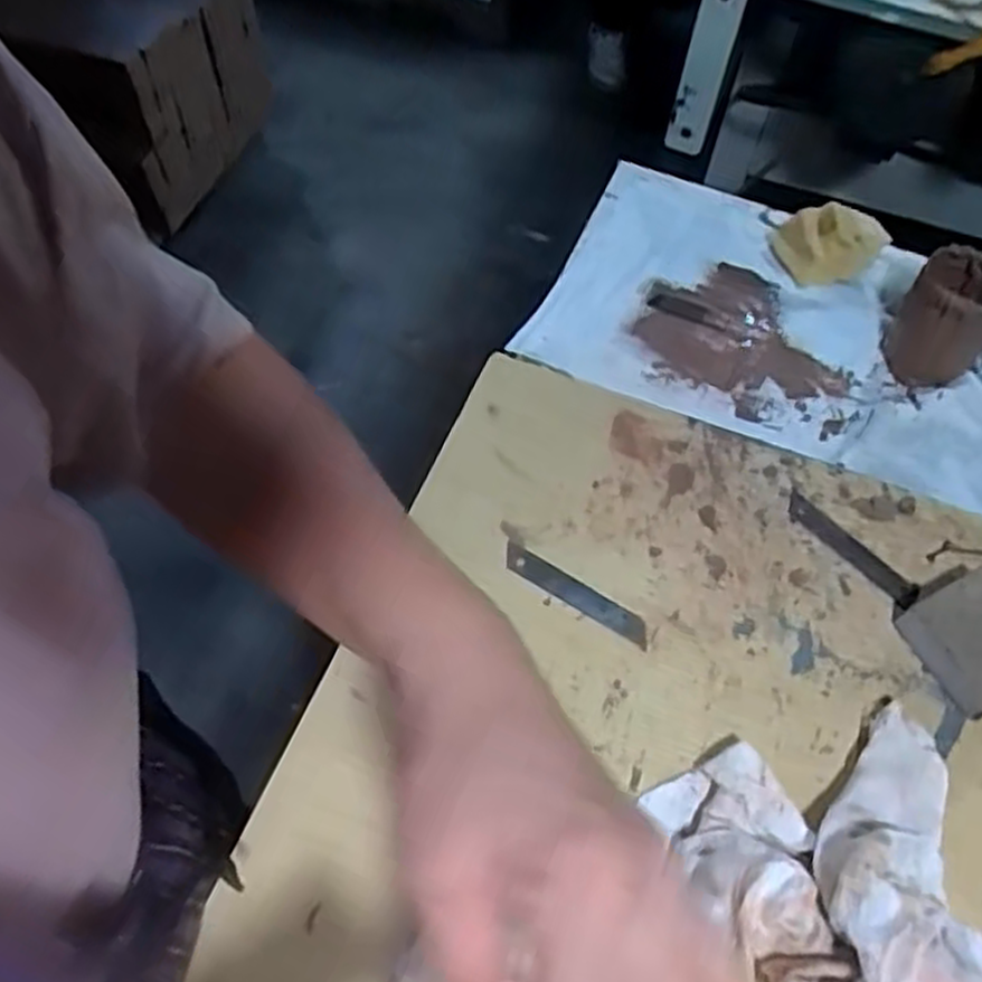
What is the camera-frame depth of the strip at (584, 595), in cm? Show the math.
Opposite edges: (506, 552), (646, 637)
Actual size across the view ~ 9.8 cm
Size in pixels = sqrt((646 - 506)**2 + (637 - 552)**2) = 164 px
Focal length ~ 870 px
Depth = focal length * actual size / size in pixels = 870 * 9.8 / 164 = 52.0 cm
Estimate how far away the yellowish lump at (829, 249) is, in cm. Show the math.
Opposite edges: (796, 283), (873, 217)
Actual size across the view ~ 8.1 cm
Size in pixels = sqrt((873 - 796)**2 + (283 - 217)**2) = 101 px
Depth = focal length * actual size / size in pixels = 870 * 8.1 / 101 = 69.8 cm
